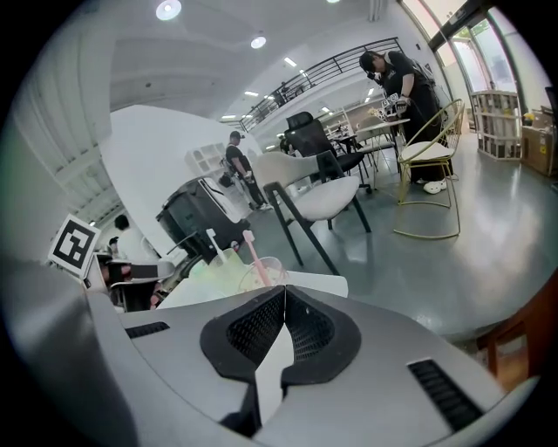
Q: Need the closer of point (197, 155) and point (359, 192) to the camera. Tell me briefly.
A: Point (359, 192), it seems.
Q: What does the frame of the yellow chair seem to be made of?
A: Gold-coloured metal.
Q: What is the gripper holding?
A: Nothing.
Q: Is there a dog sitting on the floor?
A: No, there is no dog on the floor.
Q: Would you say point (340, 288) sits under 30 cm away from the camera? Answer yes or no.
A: Yes.
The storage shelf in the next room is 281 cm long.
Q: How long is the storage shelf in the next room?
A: The storage shelf in the next room is 281 cm long.
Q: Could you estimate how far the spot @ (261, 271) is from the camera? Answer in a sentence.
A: It's about 23.1 cm away.
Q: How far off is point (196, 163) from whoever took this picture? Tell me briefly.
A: Roughly 224.4 cm.
